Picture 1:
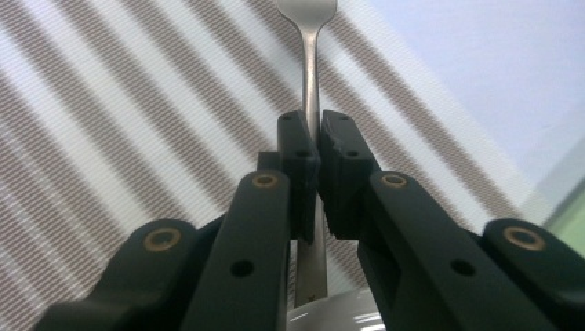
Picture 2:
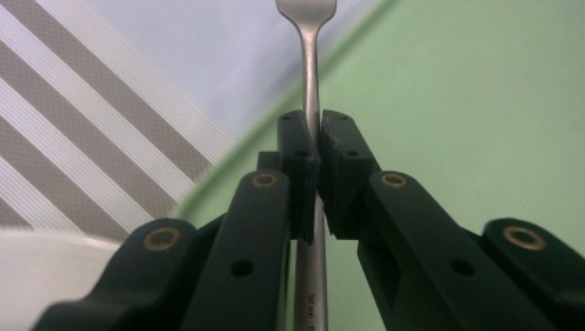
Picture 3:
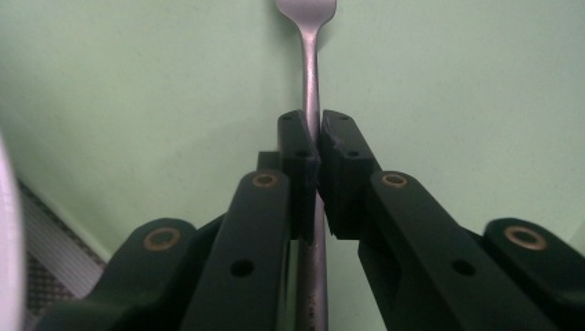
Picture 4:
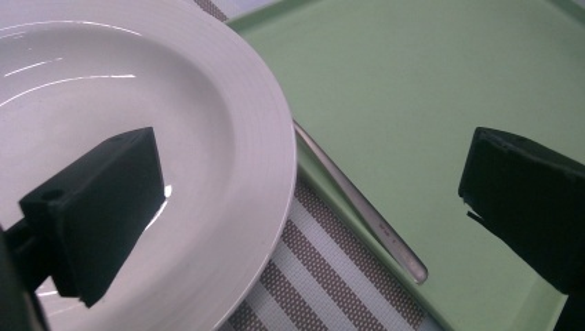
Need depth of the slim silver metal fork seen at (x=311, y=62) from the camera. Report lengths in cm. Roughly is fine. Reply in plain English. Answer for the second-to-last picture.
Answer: I'd say 11 centimetres.
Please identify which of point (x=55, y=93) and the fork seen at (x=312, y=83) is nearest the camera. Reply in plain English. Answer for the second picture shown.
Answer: The fork seen at (x=312, y=83).
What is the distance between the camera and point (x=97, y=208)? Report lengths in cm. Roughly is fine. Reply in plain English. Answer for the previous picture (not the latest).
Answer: About 10 centimetres from the camera.
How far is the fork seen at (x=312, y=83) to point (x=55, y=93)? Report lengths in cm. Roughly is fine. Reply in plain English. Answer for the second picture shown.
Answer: 12 centimetres
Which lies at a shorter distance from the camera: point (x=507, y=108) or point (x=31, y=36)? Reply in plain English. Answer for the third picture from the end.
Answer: It's point (x=31, y=36).
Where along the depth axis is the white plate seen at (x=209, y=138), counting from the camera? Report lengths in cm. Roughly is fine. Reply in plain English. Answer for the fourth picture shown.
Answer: I'd estimate 17 centimetres.
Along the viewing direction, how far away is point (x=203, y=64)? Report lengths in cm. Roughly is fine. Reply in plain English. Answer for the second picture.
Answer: I'd estimate 15 centimetres.
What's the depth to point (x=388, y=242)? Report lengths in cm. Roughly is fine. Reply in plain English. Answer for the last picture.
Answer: About 17 centimetres from the camera.
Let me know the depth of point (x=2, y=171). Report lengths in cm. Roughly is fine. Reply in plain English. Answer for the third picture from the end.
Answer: Point (x=2, y=171) sits about 13 centimetres away.
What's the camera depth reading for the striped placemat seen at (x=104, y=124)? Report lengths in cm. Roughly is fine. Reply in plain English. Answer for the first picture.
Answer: It's roughly 12 centimetres from the lens.
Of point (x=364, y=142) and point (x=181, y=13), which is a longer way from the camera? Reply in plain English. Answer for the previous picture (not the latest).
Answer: Looks like point (x=181, y=13).
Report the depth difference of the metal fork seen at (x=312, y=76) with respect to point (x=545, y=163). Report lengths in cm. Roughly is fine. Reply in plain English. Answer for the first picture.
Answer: Something like -3 centimetres.
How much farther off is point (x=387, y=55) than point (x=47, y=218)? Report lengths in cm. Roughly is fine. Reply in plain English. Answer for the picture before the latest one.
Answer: Approximately 3 centimetres.
